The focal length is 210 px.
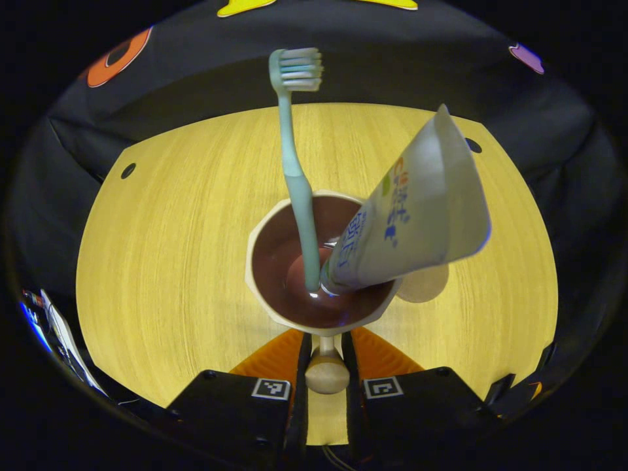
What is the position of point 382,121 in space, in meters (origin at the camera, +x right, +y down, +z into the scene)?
(0.139, -0.276, 0.366)

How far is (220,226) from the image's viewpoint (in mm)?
301

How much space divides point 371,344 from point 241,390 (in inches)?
3.25

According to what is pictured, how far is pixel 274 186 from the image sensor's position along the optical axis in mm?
314

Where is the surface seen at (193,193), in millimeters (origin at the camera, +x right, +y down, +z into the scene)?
(-221, -88, 333)

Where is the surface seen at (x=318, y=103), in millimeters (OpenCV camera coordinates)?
(3, -354, 405)

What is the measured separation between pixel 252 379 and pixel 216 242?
0.840 feet

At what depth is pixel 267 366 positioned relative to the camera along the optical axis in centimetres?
9.2

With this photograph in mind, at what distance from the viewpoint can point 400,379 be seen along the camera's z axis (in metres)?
0.067

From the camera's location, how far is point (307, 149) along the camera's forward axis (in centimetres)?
33.7

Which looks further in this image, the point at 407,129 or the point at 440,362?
the point at 407,129

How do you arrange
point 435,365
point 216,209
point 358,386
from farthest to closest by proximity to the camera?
point 216,209
point 435,365
point 358,386

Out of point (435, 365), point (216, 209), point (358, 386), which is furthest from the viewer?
point (216, 209)

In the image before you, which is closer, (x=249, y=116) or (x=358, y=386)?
(x=358, y=386)

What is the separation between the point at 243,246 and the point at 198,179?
0.635ft

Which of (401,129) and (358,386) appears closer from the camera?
(358,386)

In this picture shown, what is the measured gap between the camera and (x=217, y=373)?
0.072m

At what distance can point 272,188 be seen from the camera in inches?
12.32

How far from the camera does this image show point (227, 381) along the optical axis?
0.068 metres

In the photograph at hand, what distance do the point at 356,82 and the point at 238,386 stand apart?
54.9 cm

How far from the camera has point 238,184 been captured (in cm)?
32.5

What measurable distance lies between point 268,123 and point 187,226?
11.38 inches

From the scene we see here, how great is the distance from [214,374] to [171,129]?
68.4cm
